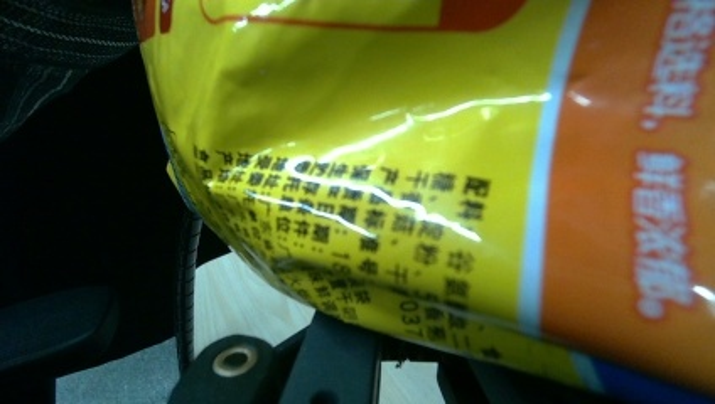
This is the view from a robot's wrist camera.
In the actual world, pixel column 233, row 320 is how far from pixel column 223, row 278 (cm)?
7.1 cm

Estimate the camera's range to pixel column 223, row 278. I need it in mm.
351 mm

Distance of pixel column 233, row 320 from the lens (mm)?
290 mm

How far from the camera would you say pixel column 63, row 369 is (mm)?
237 mm

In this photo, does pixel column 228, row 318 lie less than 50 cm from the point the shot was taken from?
yes

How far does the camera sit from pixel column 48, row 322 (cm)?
25.1 cm

